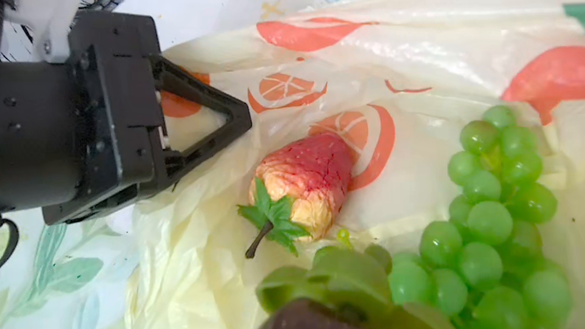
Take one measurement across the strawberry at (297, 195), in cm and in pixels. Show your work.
Physical size ≈ 5.2 cm
Edges: (251, 202), (347, 188)
Size in pixels = √((347 − 251)² + (202 − 188)²) = 97 px
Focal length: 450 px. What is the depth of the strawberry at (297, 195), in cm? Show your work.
Distance = focal length × physical size ÷ size in pixels = 450 × 5.2 ÷ 97 = 24.1 cm
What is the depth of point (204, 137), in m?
0.23
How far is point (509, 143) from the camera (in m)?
0.23
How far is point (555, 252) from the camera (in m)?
0.23
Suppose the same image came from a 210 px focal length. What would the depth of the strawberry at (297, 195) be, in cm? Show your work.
Distance = focal length × physical size ÷ size in pixels = 210 × 5.2 ÷ 97 = 11.3 cm
